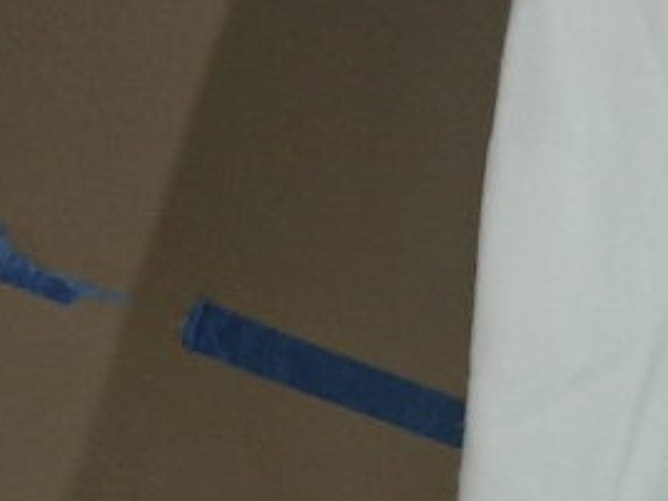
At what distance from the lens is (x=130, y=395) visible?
0.750 ft

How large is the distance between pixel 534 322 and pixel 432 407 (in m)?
0.066

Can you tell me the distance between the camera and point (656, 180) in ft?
0.667

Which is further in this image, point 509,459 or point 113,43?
point 113,43

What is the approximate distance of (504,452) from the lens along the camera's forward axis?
0.177 m

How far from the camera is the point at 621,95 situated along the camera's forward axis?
0.195 meters

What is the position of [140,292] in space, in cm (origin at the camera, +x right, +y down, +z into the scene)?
(-3.8, 0.8, 22.8)

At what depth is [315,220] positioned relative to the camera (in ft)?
0.766

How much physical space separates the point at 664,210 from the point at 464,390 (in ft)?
0.197

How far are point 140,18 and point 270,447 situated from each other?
0.088m

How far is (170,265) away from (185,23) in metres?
0.046

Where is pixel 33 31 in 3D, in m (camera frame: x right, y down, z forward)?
(-0.056, -0.040, 0.220)

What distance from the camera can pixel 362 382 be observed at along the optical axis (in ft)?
0.782

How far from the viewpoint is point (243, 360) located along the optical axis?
233 mm

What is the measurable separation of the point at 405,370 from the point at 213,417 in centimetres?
4.1

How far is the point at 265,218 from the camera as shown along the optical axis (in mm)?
231

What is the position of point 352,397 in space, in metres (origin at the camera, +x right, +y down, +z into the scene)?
(0.004, 0.030, 0.238)

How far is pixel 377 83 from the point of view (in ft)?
0.766

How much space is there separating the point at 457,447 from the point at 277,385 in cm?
4.2

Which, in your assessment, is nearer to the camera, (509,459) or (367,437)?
(509,459)

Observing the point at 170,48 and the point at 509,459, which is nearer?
the point at 509,459
